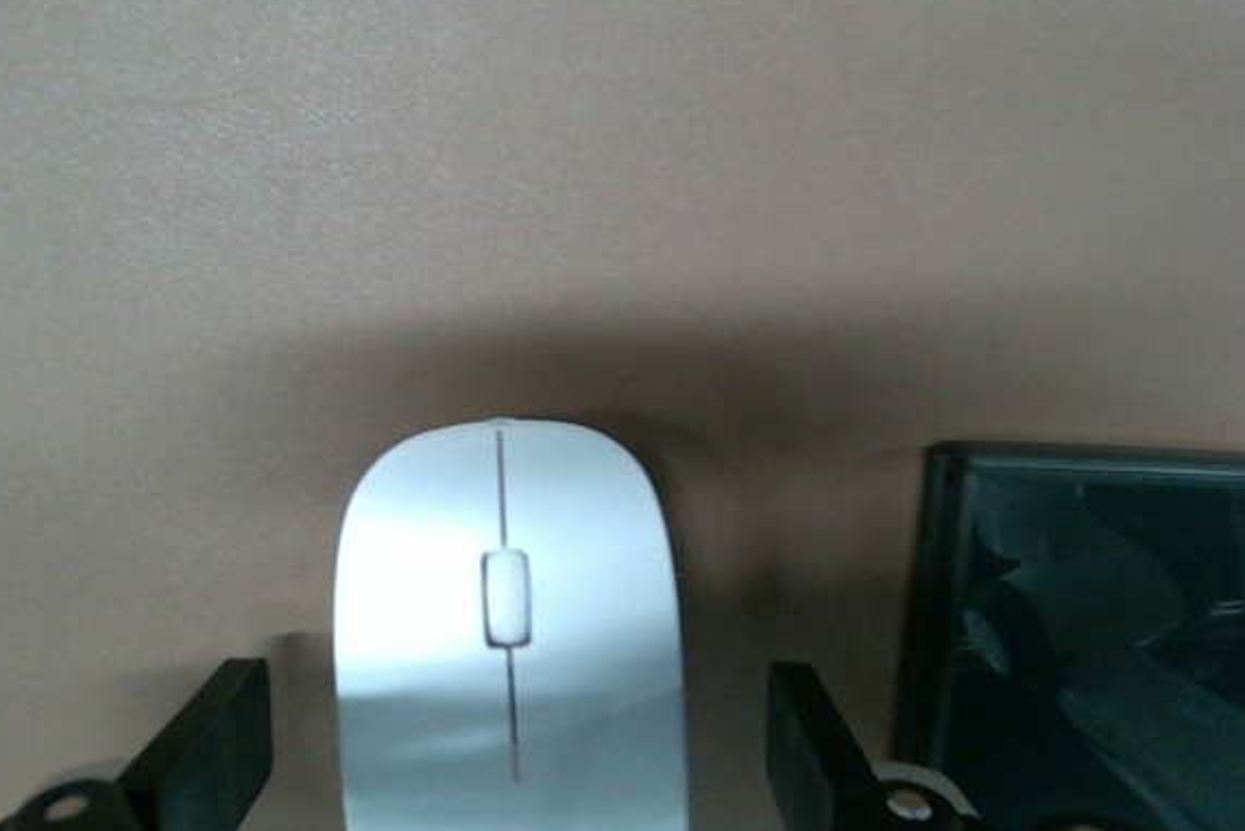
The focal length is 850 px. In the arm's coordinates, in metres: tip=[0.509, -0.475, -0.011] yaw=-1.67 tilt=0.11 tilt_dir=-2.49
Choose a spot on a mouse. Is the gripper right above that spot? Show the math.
Mouse: pixel (506, 640)
Going straight down, the gripper lands at: (520, 682)
Offset right in the image ≈ -0.001 m
Offset up in the image ≈ 0.022 m
Image right, in the arm's axes = (cos(yaw), sin(yaw)) = (cos(-1.67), sin(-1.67)) = (-0.099, -0.995)
Image up, in the arm's axes = (-sin(yaw), cos(yaw)) = (0.995, -0.099)
Move = offset right * image right + offset up * image up = -0.001 * (-0.099, -0.995) + 0.022 * (0.995, -0.099) = (0.022, -0.001) m
New position = tip + move = (0.509, -0.475) + (0.022, -0.001) = (0.531, -0.476) m
Distance to move = sqrt(0.022^2 + (-0.001)^2) = 0.022 m
Lined up (within 0.02 m)? 0.022 >= 0.02, so no
